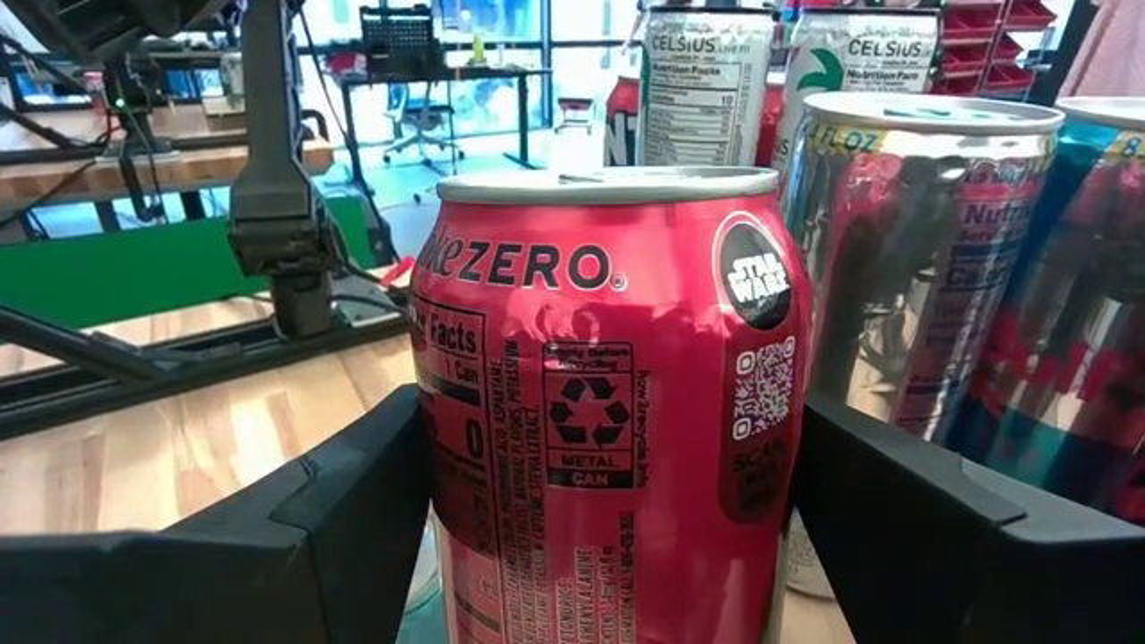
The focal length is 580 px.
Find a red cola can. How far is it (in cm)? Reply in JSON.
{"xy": [610, 301], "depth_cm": 7.0}
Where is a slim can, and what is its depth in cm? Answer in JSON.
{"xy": [861, 47], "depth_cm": 23.0}
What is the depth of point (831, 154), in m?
0.125
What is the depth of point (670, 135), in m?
0.258
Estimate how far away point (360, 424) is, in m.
0.086
